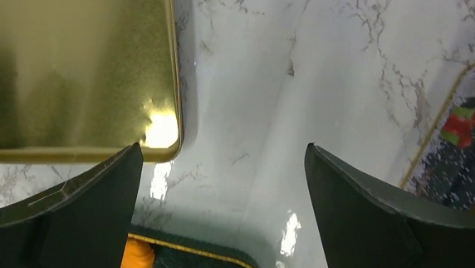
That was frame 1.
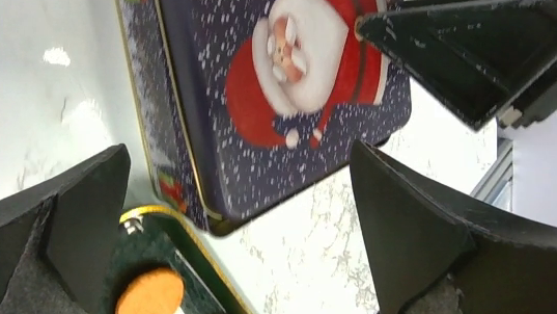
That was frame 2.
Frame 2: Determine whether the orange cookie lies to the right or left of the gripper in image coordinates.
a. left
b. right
a
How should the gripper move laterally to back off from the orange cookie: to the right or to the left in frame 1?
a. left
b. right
b
